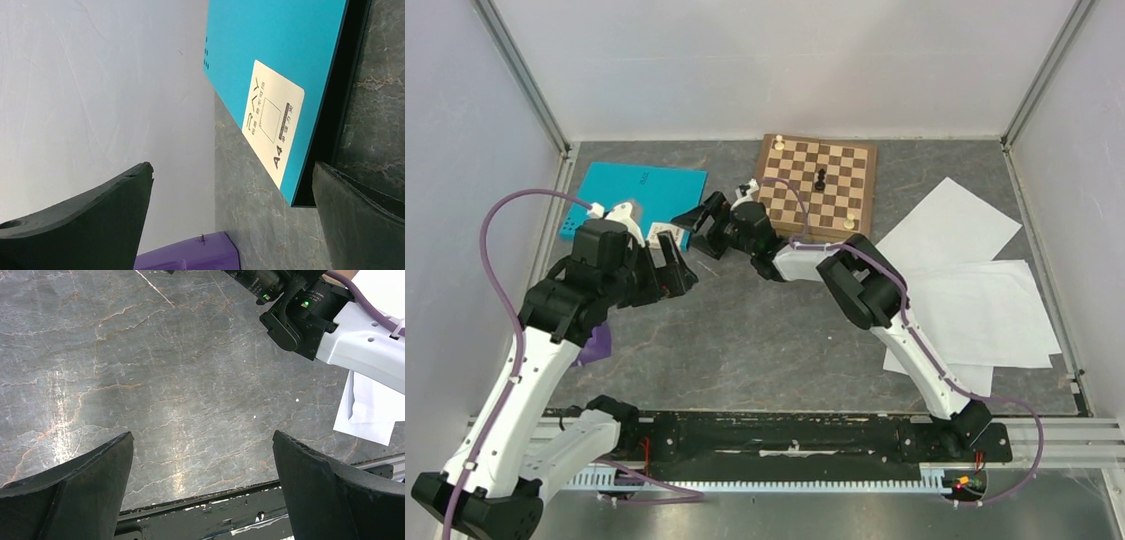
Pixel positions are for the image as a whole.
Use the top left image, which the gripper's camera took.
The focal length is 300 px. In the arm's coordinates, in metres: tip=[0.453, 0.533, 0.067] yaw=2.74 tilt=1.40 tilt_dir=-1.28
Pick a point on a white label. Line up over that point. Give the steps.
White label: pixel (272, 123)
Spot straight below the gripper: (288, 166)
Error right in the picture ≈ -0.023 m
Error up in the picture ≈ 0.023 m
Picture right, in the arm's axes = (cos(yaw), sin(yaw)) = (cos(2.74), sin(2.74)) = (-0.920, 0.391)
Picture up, in the arm's axes = (-sin(yaw), cos(yaw)) = (-0.391, -0.920)
Move = error right · picture right + error up · picture up = -0.023 · (-0.920, 0.391) + 0.023 · (-0.391, -0.920) = (0.012, -0.030) m
Target = tip + move = (0.453, 0.533) + (0.012, -0.030) = (0.465, 0.503) m
Distance to move = √(0.012² + (-0.030)²) = 0.032 m
Lined up before the move (within 0.02 m)? 0.032 ≥ 0.02, so no
